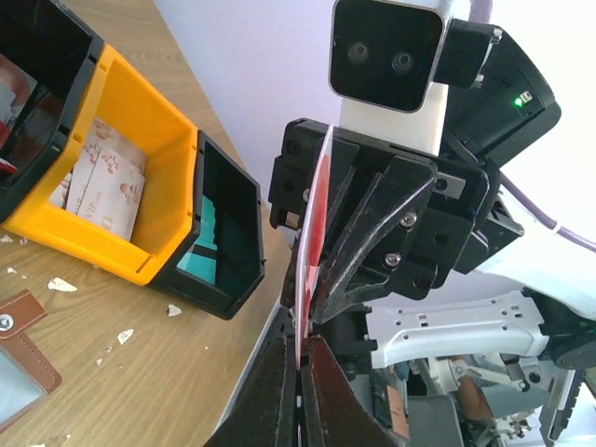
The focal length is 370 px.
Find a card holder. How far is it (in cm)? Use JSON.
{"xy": [30, 377], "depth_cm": 20.8}
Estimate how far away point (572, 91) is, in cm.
50.2
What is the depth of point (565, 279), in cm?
32.8
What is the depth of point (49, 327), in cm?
27.1
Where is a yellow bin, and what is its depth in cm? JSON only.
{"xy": [118, 95], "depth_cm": 35.6}
